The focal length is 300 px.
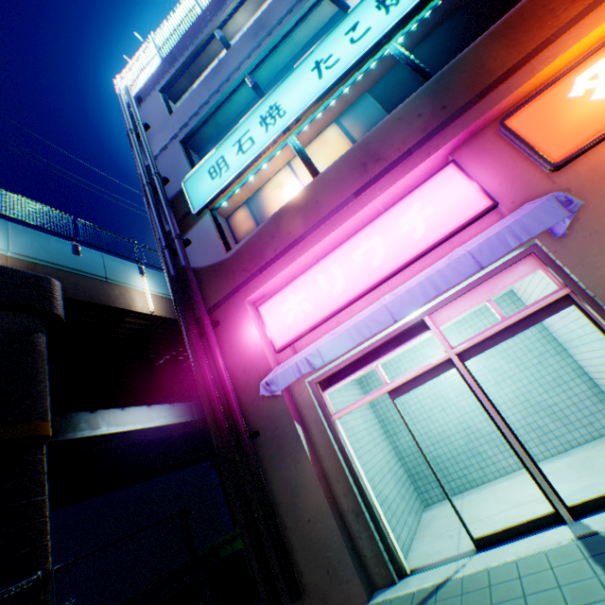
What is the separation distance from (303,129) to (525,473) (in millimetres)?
8817

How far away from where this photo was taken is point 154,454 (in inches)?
1182

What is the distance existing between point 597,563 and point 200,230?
8607 millimetres

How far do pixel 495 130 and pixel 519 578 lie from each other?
628 centimetres

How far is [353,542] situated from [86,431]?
1687cm

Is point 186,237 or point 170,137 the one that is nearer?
point 186,237

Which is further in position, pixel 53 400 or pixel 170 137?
pixel 53 400

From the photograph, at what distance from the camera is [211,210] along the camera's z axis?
799 cm

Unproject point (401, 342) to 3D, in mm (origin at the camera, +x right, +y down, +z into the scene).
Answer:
(1728, 703, 5293)

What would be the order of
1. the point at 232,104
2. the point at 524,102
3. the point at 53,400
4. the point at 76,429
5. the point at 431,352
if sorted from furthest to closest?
the point at 76,429 > the point at 53,400 > the point at 232,104 > the point at 431,352 > the point at 524,102

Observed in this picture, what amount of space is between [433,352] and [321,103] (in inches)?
257

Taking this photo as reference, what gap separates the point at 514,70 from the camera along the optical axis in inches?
194

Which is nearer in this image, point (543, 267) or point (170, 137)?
point (543, 267)

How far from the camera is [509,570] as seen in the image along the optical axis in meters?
3.51

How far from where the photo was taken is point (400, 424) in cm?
770

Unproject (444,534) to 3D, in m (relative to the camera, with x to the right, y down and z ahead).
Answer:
(2.45, 3.99, 5.21)

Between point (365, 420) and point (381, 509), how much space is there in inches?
81.3

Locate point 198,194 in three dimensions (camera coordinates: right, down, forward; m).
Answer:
(-2.78, -2.88, 8.06)

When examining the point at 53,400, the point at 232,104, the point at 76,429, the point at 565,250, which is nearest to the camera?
the point at 565,250

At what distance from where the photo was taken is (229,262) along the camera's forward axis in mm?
7105

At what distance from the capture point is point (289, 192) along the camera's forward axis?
7504 mm

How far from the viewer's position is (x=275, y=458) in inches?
216

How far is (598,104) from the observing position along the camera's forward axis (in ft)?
14.3
